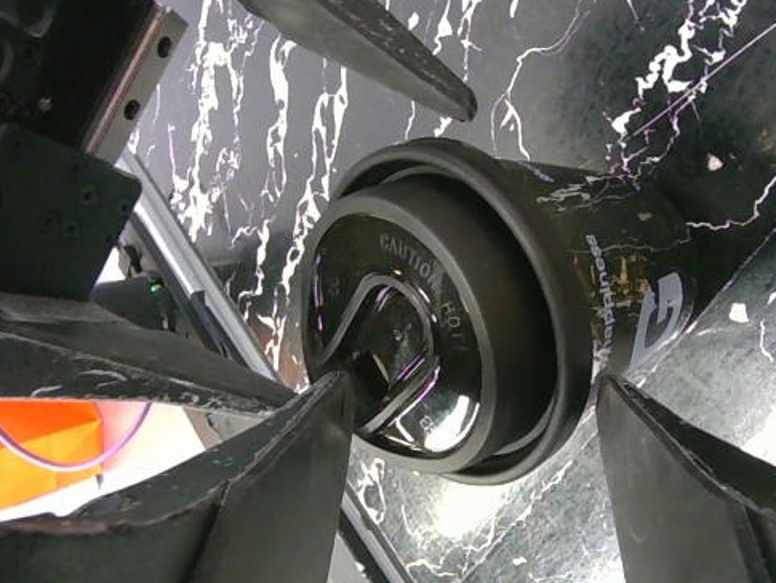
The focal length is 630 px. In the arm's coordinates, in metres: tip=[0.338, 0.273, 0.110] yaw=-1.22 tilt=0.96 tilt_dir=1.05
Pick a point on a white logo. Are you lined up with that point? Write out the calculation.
White logo: at (648, 311)
Spot straight below the gripper: (474, 387)
Gap right in the image ≈ 0.019 m
Gap up in the image ≈ 0.013 m
Image right, in the arm's axes = (cos(yaw), sin(yaw)) = (cos(-1.22), sin(-1.22)) = (0.344, -0.939)
Image up, in the arm's axes = (-sin(yaw), cos(yaw)) = (0.939, 0.344)
Move = gap right × image right + gap up × image up = 0.019 × (0.344, -0.939) + 0.013 × (0.939, 0.344) = (0.019, -0.013) m
Target = tip + move = (0.338, 0.273) + (0.019, -0.013) = (0.357, 0.260) m
Distance to move = √(0.019² + (-0.013)²) = 0.023 m
Lined up (within 0.02 m)? 0.023 ≥ 0.02, so no
